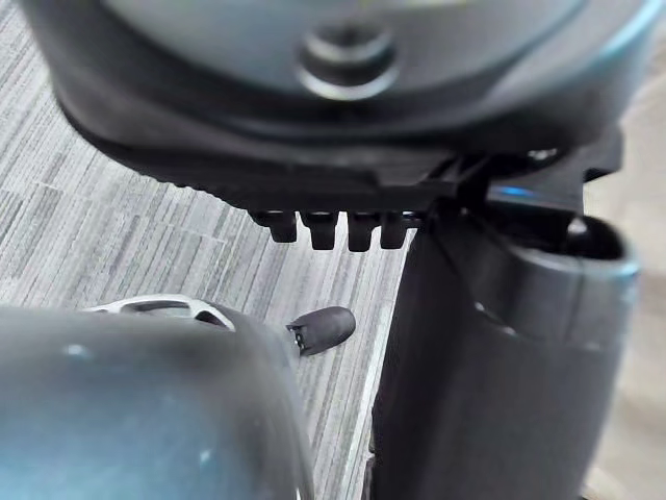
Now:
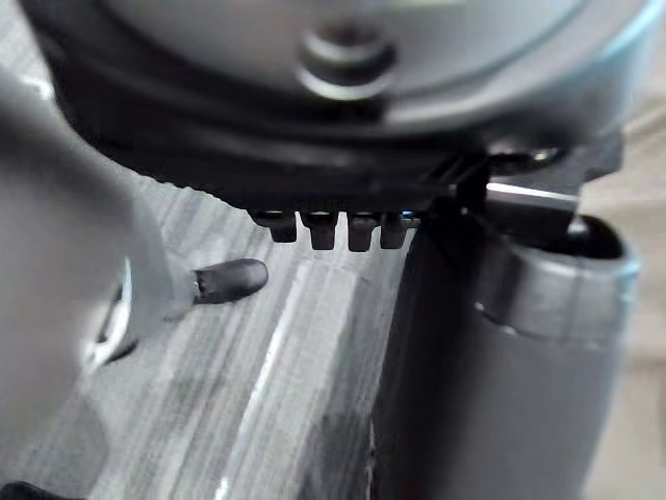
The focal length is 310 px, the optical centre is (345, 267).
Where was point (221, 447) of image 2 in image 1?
[325, 493]
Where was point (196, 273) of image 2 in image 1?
[293, 328]
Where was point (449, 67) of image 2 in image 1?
moved
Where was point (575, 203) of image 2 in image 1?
on the gripper
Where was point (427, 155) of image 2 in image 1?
on the gripper
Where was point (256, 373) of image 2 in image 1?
[352, 419]
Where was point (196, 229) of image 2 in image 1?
[289, 282]
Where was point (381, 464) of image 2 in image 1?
on the gripper
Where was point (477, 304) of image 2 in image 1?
on the gripper
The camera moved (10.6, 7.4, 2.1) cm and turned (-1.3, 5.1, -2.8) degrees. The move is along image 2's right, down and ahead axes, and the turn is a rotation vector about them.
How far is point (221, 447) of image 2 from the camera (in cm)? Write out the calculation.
Match in image 1: (325, 493)
Lens distortion: small
With the camera's turn undone = (325, 493) rotated by (1.3, -5.1, 2.8) degrees = (287, 483)
Disparity in x = 287 - 221 = 66 px
Pixels from centre = 287 - 345 = -58 px
Depth = (focal length × move right - pixels from centre × move ahead) / disparity = (310 × 10.6 - (-58) × 2.1) / 66 = (3286 - (-121.8)) / 66 = 3407.8 / 66 = 51.6 cm
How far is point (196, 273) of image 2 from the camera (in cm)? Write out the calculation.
Match in image 1: (293, 328)
Lens distortion: small
With the camera's turn undone = (293, 328) rotated by (1.3, -5.1, 2.8) degrees = (262, 319)
Disparity in x = 262 - 196 = 66 px
Pixels from centre = 262 - 345 = -83 px
Depth = (focal length × move right - pixels from centre × move ahead) / disparity = (310 × 10.6 - (-83) × 2.1) / 66 = (3286 - (-174.3)) / 66 = 3460.3 / 66 = 52.4 cm
